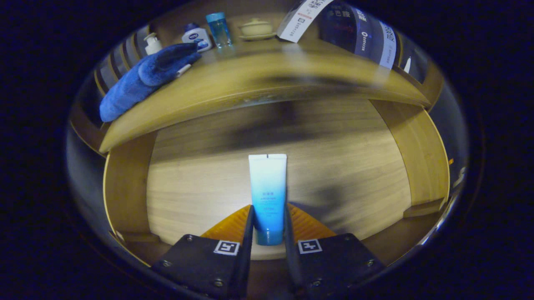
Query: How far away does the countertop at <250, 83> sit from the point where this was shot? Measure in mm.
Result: roughly 93 mm
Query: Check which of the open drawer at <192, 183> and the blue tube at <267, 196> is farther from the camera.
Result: the open drawer
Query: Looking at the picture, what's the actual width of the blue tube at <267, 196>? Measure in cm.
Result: roughly 3.7 cm
